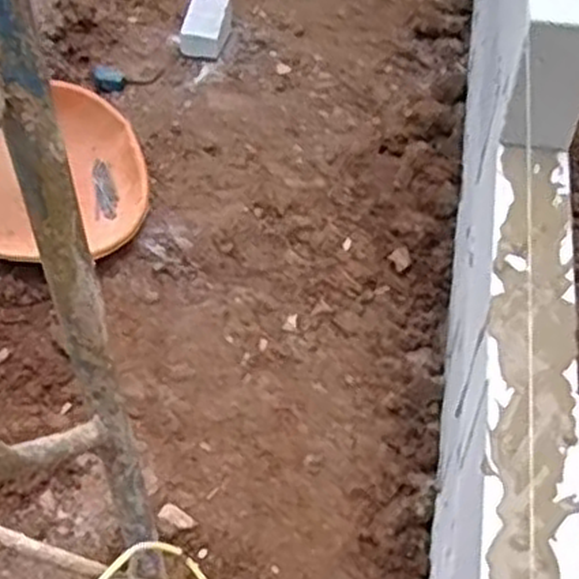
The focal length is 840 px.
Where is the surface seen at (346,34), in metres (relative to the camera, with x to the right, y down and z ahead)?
(0.170, -0.777, 2.591)

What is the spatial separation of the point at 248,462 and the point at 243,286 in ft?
1.50

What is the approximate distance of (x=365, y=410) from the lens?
62.89 inches

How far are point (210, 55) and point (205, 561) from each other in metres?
1.50

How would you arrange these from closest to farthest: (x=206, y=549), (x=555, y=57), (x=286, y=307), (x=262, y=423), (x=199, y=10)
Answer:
(x=555, y=57)
(x=206, y=549)
(x=262, y=423)
(x=286, y=307)
(x=199, y=10)

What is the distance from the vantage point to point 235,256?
187.7 cm

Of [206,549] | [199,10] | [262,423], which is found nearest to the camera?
[206,549]

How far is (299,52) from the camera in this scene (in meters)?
2.49

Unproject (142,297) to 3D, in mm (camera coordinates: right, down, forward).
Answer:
(-315, 17, 1764)

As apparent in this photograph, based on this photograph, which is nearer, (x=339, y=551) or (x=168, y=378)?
(x=339, y=551)

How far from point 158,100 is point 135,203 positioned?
47.2cm

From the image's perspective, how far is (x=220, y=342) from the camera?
5.562ft

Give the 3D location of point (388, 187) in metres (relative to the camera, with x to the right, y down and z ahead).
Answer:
(0.239, -0.249, 2.081)

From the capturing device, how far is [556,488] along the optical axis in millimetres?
907

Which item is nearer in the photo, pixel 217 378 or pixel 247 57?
pixel 217 378

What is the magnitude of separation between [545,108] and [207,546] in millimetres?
846

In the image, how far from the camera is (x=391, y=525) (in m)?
1.40

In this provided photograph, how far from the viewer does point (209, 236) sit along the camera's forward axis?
189.5 centimetres

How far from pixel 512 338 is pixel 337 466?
0.58 meters

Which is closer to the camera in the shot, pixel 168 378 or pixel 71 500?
pixel 71 500

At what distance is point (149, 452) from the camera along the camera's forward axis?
1.48 metres

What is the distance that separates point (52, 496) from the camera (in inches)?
54.75

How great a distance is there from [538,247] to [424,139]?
108.1cm
